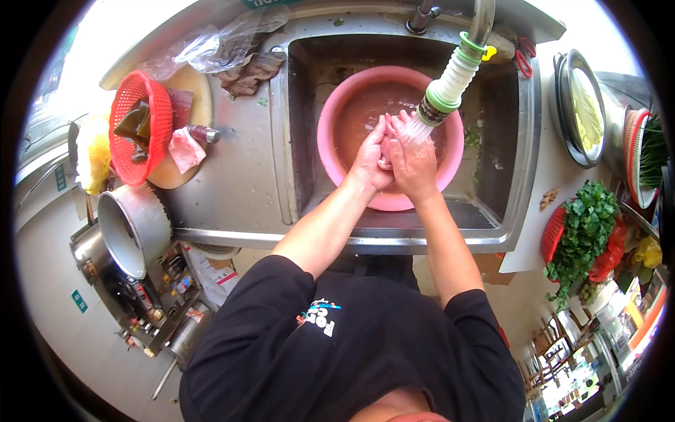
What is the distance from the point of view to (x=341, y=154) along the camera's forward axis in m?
0.551

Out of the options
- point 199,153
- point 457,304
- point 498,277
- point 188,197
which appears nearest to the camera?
point 457,304

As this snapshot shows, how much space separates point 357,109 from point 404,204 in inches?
10.51

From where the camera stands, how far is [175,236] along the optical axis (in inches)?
21.39

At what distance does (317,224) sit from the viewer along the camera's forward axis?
353 millimetres

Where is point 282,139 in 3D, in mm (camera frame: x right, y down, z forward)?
(-121, -151, 398)

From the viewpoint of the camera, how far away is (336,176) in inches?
20.56

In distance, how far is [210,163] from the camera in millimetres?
428

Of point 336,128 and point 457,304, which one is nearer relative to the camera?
point 457,304

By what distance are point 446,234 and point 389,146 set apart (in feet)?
0.588

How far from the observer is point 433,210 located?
353 millimetres

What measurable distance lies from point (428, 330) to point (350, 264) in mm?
337

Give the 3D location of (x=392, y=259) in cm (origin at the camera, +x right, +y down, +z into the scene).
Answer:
(14.4, 12.7, 63.2)

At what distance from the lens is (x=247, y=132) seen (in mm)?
395

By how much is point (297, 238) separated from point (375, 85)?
396mm

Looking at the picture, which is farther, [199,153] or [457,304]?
[199,153]

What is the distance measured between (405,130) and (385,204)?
0.832 ft

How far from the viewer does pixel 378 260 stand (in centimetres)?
60.5

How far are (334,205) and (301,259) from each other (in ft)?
0.345

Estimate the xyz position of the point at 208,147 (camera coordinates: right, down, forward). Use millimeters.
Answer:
(-311, -159, 408)

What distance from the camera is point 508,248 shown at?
1.499ft

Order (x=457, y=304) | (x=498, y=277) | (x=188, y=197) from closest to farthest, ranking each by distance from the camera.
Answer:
(x=457, y=304), (x=188, y=197), (x=498, y=277)

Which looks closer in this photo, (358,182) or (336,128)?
(358,182)
